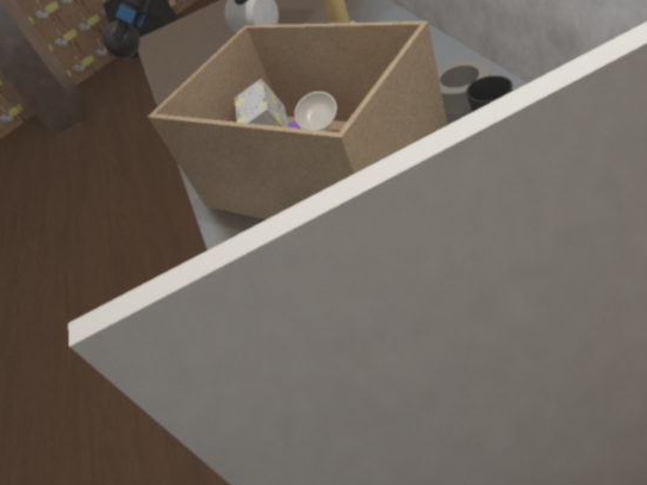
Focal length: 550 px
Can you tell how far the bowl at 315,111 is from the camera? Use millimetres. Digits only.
1088
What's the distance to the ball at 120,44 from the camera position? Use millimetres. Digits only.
1014
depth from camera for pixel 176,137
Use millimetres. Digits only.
956
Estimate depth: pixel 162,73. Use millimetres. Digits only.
1613
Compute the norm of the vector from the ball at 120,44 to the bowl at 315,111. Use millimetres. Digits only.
379
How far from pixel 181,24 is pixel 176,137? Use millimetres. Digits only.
1065
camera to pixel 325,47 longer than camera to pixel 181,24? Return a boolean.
false
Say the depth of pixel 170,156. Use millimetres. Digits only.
2621
